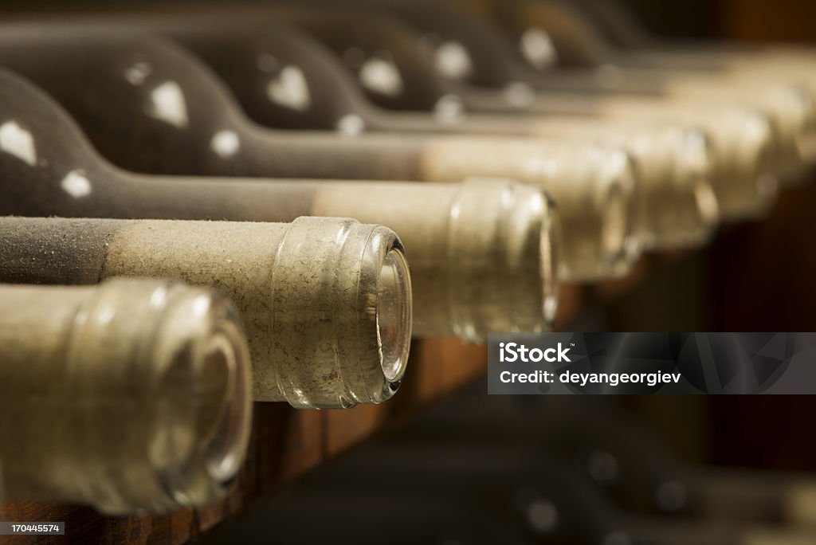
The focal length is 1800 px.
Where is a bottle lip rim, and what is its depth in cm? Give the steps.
Location: (230, 404)
Edge pixels: (202, 288), (210, 500)
Apparent span = sqrt((210 - 202)^2 + (500 - 288)^2) = 212 px
Physical span ≈ 2.8 cm
Distance from the camera = focal length * physical span / apparent span = 1800 * 2.8 / 212 = 23.8 cm
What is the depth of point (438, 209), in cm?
30.7
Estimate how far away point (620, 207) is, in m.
0.362
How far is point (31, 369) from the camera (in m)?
0.231
